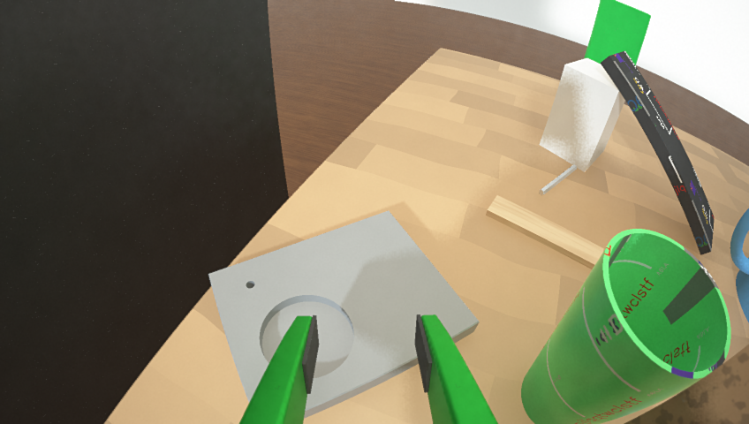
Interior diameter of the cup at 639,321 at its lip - 4.6 cm
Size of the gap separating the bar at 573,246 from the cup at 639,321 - 6.2 cm
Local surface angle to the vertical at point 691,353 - 4°
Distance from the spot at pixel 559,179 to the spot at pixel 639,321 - 14.2 cm
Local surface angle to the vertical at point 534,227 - 89°
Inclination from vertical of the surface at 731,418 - 0°
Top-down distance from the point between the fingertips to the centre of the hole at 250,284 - 5.7 cm
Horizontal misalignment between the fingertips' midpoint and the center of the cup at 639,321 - 8.3 cm
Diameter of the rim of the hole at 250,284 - 0.4 cm
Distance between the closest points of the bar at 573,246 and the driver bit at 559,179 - 2.6 cm
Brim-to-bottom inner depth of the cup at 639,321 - 7.3 cm
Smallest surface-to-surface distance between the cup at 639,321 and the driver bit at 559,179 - 11.3 cm
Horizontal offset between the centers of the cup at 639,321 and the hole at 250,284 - 14.0 cm
